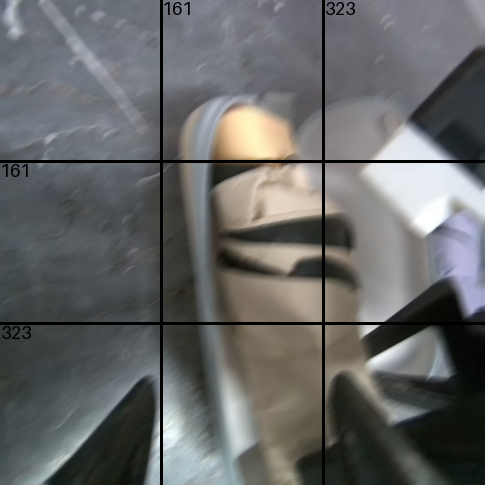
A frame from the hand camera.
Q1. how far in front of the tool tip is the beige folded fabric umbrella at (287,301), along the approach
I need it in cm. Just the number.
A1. 2.2

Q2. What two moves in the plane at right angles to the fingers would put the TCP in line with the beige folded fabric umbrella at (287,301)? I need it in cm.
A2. 1.6 right and 2.0 up

